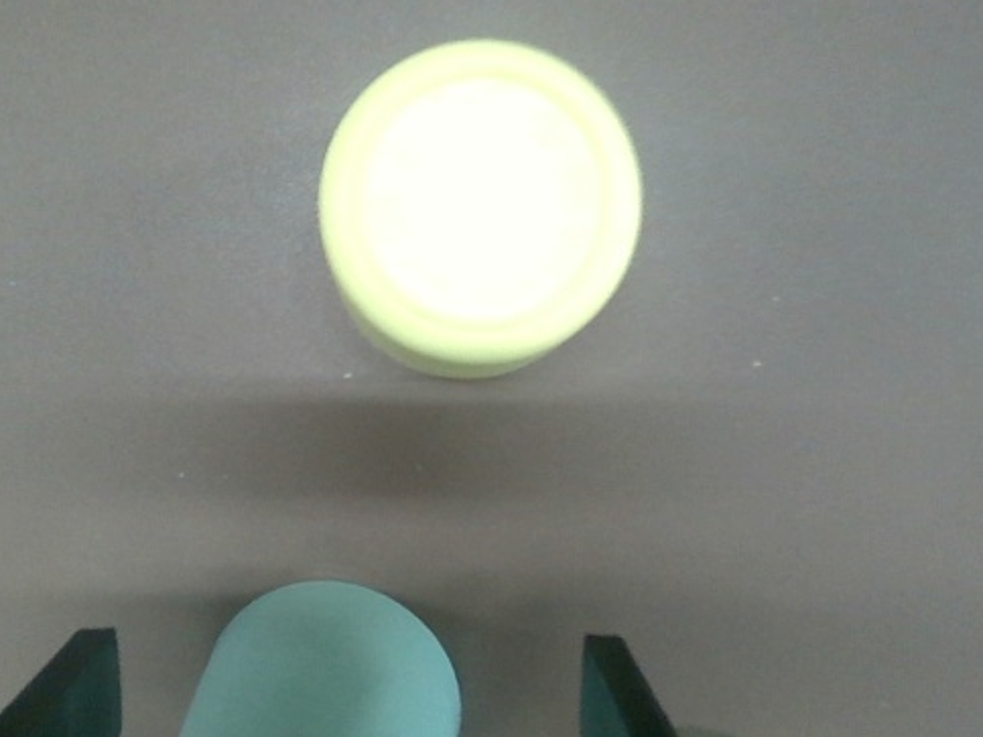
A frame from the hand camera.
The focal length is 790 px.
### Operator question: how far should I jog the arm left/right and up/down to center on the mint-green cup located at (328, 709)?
left by 0.7 cm and down by 1.4 cm

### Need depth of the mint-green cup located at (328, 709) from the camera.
approx. 16.9 cm

